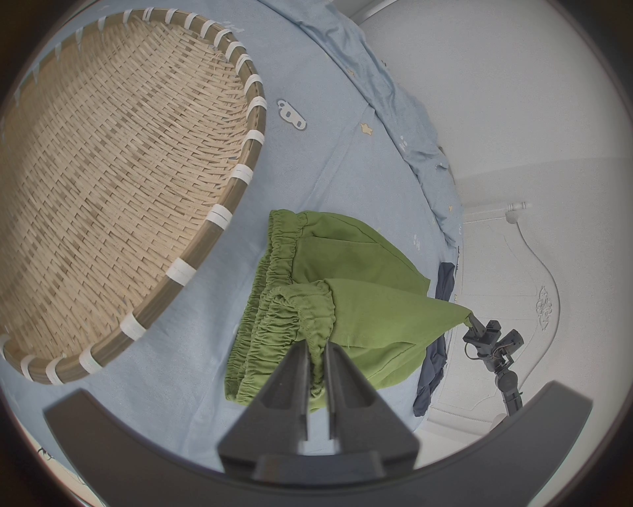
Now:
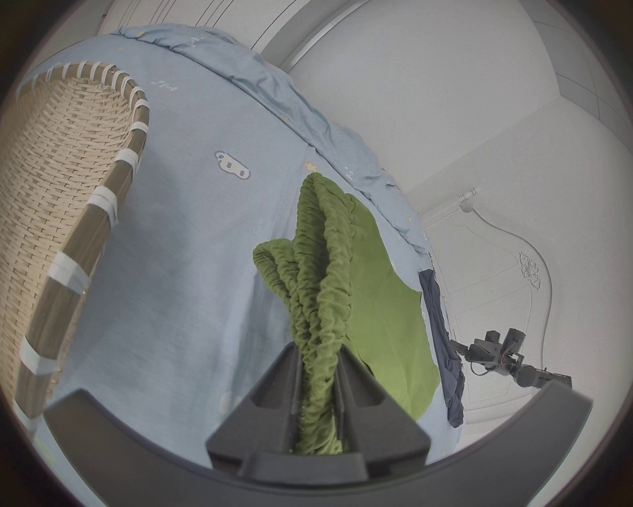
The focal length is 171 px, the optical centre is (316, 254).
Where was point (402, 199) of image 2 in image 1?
[449, 185]
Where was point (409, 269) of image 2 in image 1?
[433, 256]
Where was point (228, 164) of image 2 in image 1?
[288, 113]
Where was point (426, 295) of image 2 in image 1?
[439, 287]
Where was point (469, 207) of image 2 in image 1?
[513, 219]
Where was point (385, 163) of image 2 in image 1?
[444, 142]
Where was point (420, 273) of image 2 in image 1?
[442, 264]
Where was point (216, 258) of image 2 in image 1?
[265, 197]
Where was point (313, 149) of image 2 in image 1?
[372, 110]
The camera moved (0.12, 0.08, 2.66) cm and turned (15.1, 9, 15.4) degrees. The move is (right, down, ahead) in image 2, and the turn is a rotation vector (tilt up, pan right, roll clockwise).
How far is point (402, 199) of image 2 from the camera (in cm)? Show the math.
Match in image 1: (449, 185)
Lens distortion: too large to triangulate
Estimated depth: about 70.5 cm
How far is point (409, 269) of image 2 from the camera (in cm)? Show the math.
Match in image 1: (433, 256)
Lens distortion: too large to triangulate
Estimated depth: about 55.0 cm
